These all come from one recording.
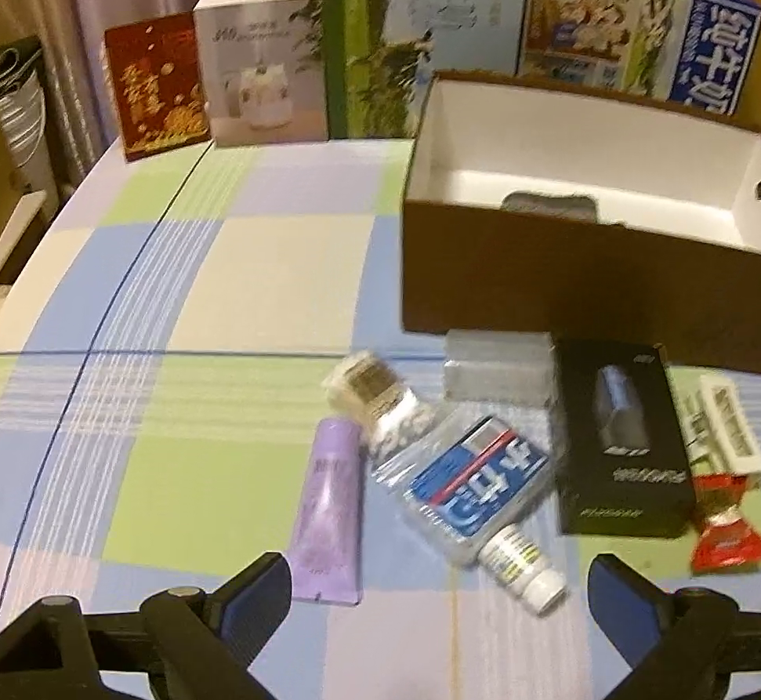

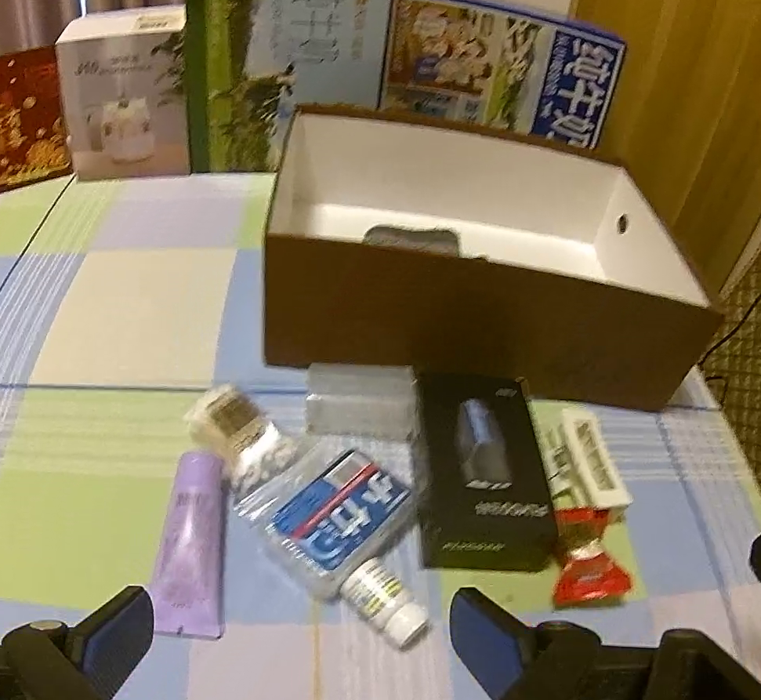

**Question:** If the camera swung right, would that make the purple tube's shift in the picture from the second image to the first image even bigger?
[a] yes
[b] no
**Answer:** [b]

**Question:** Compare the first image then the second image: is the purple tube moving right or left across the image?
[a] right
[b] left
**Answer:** [b]

